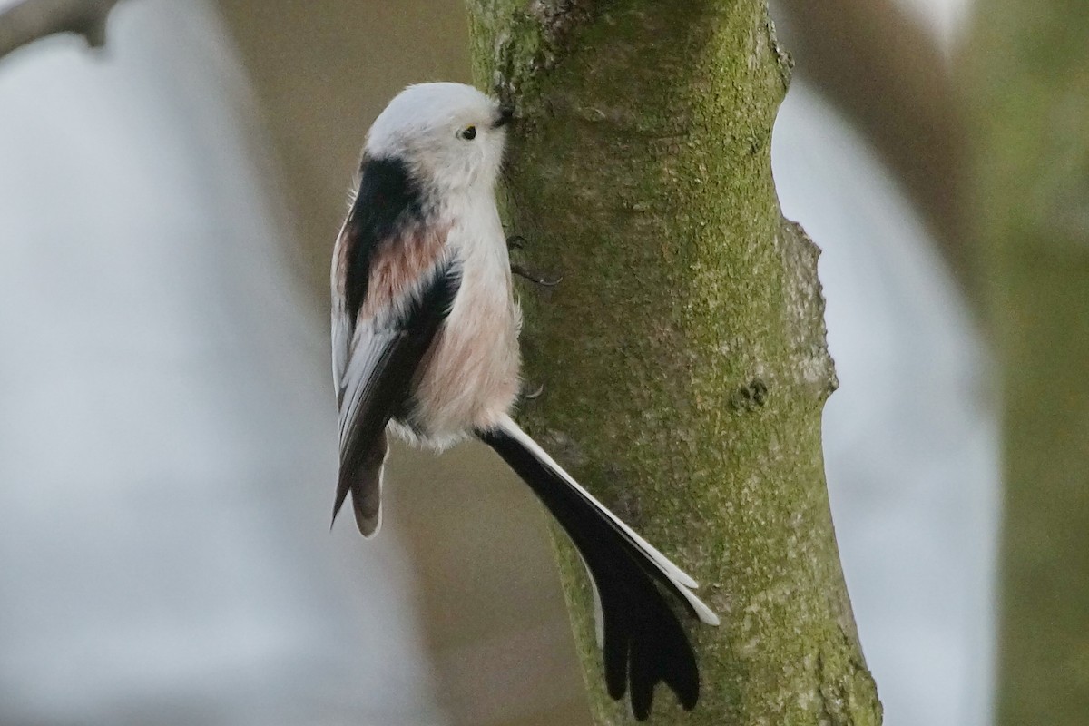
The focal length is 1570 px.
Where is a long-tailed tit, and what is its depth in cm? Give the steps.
Location: (472, 361)
Endpoints: (367, 135), (646, 714)
Span in pixels = √((646 − 367)² + (714 − 135)²) = 643 px
True span ≈ 12.0 cm
Depth = focal length × true span ÷ span in pixels = 1570 × 12.0 ÷ 643 = 29.3 cm
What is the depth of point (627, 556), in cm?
26.5
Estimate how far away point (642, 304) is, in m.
0.26
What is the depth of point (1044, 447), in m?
0.29
